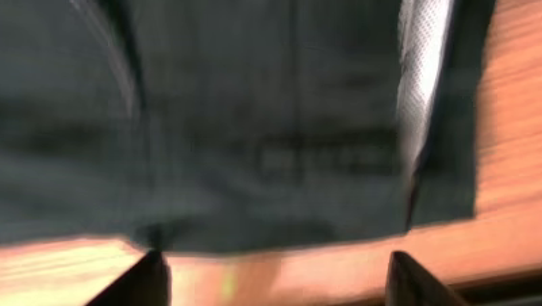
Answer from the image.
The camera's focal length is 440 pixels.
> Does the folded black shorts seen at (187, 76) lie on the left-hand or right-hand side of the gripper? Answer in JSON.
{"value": "left"}
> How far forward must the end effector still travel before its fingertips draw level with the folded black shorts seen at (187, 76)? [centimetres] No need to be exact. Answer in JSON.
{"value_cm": 13}
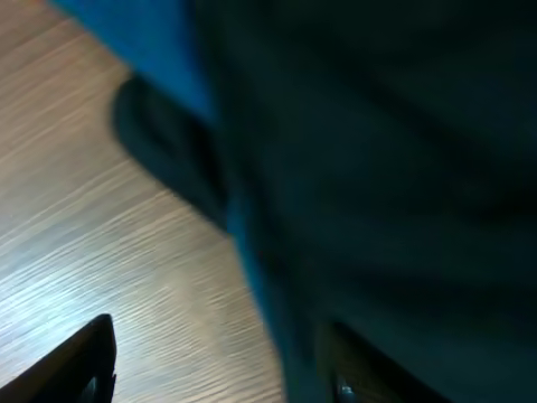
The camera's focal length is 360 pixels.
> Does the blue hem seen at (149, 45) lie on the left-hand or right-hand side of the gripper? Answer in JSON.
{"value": "left"}
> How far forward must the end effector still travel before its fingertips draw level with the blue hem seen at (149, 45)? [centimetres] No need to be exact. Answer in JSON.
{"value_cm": 13}
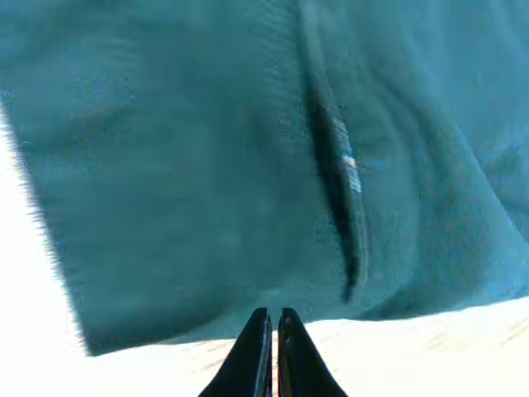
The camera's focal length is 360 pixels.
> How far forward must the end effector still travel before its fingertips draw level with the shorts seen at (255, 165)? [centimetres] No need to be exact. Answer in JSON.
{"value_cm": 6}
